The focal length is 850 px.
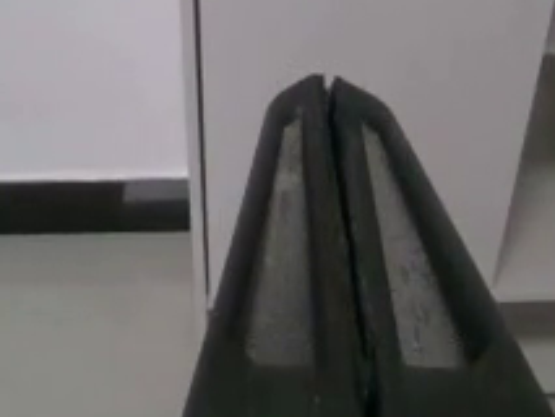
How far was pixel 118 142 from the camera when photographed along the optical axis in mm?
871

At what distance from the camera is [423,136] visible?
0.59 meters

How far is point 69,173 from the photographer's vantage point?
35.02 inches

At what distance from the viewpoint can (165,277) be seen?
0.88m

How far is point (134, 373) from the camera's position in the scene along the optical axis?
2.648ft

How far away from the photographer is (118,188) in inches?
35.30

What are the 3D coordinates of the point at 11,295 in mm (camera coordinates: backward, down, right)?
(-859, 87, -271)

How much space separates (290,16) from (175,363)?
1.340 feet

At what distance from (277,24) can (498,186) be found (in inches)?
8.61

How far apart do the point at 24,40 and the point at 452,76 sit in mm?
432

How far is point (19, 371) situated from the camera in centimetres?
80.4

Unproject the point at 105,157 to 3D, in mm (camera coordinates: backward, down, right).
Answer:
(-881, -54, -182)

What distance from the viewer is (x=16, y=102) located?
0.83 m

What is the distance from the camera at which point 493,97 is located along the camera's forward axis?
1.911 feet

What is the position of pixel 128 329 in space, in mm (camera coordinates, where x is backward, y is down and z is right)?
(-839, 118, -147)
